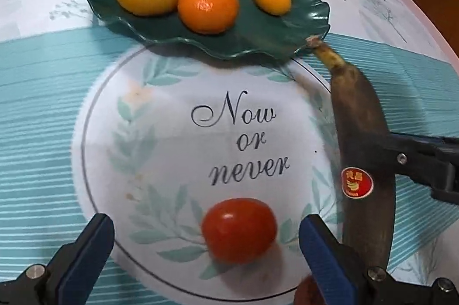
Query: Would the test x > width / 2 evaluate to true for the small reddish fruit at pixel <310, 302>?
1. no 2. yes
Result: 2
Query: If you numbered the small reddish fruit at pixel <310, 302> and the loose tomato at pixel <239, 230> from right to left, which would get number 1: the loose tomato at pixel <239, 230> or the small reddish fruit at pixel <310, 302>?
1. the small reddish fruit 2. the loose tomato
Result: 1
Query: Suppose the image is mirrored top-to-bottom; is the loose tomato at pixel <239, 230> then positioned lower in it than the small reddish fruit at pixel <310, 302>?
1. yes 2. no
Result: 1
